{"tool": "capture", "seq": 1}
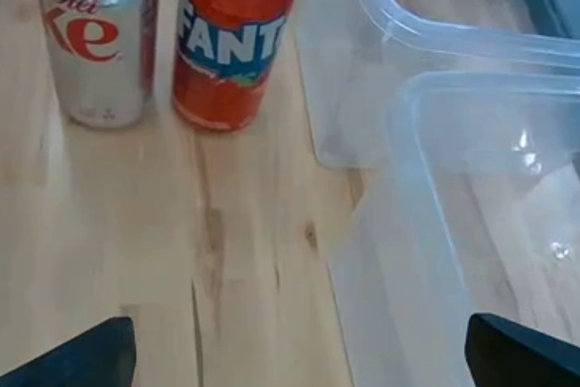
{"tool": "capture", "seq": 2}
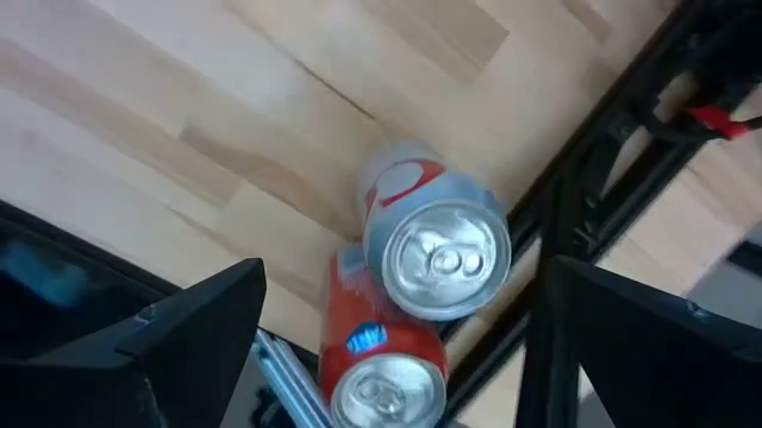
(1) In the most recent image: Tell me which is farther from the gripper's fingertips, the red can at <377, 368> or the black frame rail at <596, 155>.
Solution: black frame rail
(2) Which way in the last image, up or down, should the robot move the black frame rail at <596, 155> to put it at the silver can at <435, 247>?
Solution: down
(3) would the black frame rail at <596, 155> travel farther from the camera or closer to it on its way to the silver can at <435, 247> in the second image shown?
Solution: closer
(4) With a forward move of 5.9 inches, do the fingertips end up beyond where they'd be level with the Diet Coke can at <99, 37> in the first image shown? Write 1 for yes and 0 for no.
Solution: 0
